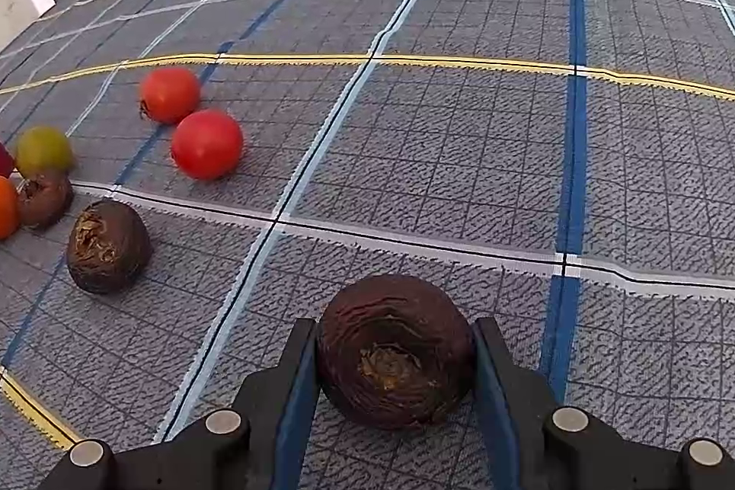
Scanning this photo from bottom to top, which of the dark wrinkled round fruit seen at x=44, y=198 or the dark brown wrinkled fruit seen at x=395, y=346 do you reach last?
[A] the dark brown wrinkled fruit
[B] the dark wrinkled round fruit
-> B
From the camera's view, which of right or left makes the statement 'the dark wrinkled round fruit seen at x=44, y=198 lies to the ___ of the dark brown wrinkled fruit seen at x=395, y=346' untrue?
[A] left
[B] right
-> B
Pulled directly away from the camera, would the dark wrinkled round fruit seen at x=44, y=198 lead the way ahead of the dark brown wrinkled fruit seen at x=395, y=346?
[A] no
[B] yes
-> B
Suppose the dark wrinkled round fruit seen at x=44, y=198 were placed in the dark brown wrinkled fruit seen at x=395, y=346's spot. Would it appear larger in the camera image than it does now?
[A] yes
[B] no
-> A
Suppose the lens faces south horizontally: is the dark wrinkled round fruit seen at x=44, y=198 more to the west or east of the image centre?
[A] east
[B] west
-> A
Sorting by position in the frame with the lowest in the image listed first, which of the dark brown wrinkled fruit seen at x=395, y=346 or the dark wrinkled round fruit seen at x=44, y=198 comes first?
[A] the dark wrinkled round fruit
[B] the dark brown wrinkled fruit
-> B
